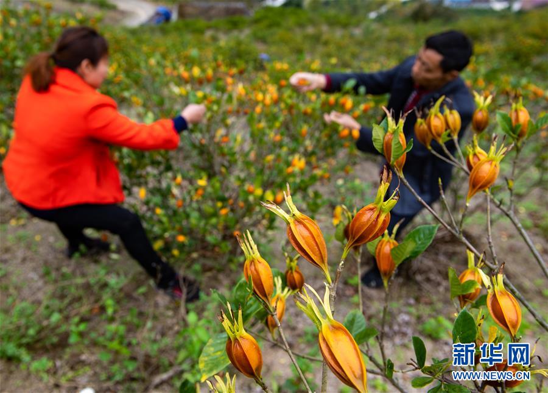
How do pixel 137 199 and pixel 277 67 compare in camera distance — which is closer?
pixel 137 199

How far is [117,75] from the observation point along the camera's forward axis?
3508 mm

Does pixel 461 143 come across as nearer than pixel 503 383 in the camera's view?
No

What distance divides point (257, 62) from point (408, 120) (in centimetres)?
383

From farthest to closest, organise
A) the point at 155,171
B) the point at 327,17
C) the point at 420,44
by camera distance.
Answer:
the point at 327,17 > the point at 420,44 > the point at 155,171

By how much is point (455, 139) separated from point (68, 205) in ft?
6.26

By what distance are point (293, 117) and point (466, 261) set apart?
1.79m

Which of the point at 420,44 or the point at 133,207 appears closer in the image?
the point at 133,207

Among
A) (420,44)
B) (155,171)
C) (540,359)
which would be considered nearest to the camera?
(540,359)

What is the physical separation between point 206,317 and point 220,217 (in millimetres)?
696

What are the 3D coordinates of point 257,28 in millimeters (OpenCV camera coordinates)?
(-662, -6874, 14078)

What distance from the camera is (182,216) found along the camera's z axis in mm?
2129

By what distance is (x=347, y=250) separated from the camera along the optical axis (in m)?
0.55

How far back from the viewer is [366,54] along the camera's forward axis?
1020 centimetres

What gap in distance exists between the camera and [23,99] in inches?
71.2

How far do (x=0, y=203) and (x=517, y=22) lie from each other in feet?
57.9

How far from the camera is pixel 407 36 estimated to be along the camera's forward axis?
12.3 m

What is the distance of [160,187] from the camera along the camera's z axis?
2346mm

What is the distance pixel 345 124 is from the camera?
196cm

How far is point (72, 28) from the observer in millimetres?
1790

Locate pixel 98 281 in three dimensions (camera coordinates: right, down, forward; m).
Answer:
(-1.26, 0.61, 2.46)

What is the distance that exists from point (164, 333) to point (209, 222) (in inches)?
31.8

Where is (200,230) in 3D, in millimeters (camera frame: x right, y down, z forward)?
(-441, 205, 2061)
